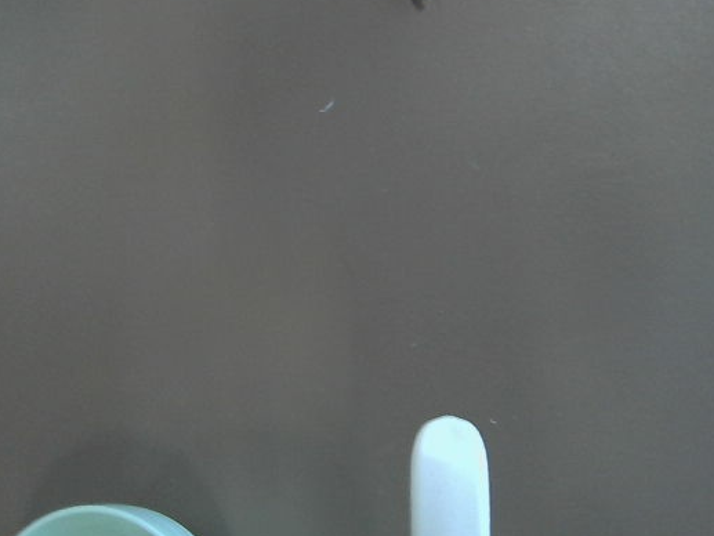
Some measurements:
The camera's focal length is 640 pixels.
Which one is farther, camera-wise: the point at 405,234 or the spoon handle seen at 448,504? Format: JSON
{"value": "point at 405,234"}

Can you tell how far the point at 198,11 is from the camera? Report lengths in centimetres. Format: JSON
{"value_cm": 40.2}

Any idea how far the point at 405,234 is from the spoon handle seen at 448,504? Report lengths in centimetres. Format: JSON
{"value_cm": 22.3}

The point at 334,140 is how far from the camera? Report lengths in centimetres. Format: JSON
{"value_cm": 36.8}

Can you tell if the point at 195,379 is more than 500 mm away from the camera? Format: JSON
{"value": false}

